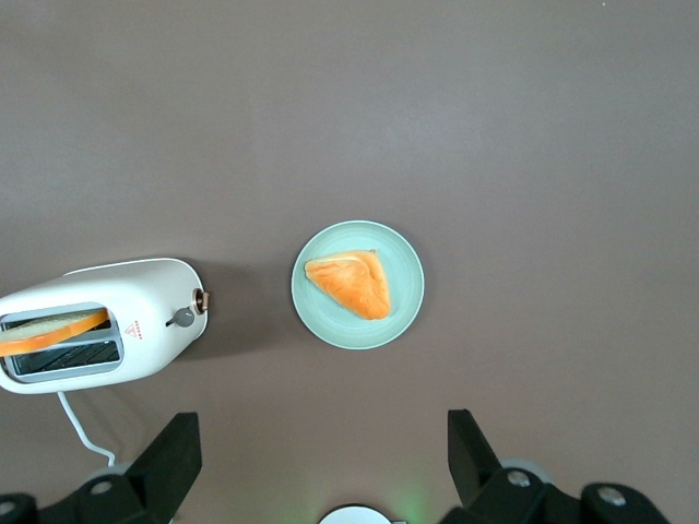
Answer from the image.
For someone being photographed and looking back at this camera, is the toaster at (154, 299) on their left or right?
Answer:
Right.
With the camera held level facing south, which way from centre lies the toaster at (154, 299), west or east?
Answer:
East.
